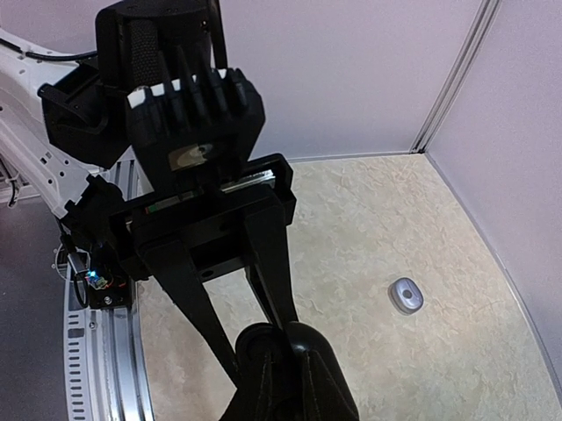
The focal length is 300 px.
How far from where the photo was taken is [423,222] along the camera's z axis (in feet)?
1.91

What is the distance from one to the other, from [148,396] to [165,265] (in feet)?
1.07

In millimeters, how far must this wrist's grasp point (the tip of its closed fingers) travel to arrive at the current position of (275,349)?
11

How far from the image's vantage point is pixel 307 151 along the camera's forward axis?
69.8 cm

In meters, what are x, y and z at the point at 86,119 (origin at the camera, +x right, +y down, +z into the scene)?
(-0.141, -0.064, 0.177)

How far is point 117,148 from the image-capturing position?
0.20m

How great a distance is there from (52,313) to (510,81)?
0.96 m

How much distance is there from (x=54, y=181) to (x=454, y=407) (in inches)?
25.63

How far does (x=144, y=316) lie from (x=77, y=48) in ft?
1.42

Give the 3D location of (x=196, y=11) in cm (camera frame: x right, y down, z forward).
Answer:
(-4.7, -10.9, 13.6)

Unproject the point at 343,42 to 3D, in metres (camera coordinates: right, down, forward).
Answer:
(0.115, -0.312, 0.493)

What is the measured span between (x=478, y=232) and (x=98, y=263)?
2.474 ft

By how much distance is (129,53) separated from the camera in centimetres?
13.2

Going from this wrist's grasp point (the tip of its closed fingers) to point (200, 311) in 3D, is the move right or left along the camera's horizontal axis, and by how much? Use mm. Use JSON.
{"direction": "left", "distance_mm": 35}

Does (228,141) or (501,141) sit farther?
(501,141)

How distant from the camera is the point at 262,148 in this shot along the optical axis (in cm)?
65.4

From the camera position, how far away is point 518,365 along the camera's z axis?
39.6cm

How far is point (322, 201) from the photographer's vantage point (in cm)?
57.7

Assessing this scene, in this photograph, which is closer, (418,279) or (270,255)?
(270,255)

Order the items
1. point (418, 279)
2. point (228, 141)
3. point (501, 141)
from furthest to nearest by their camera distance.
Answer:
point (501, 141) > point (418, 279) > point (228, 141)

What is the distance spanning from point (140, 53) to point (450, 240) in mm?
630

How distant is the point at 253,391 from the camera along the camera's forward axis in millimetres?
69

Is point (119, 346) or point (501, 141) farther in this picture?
point (501, 141)

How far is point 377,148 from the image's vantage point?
2.513 ft

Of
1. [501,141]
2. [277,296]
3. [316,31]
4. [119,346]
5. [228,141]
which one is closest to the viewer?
[228,141]

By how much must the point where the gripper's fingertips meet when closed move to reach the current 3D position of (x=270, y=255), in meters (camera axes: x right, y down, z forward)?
(-0.007, -0.032, 0.038)

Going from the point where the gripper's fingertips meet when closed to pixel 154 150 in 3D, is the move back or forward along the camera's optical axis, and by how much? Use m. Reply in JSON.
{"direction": "back", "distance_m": 0.024}
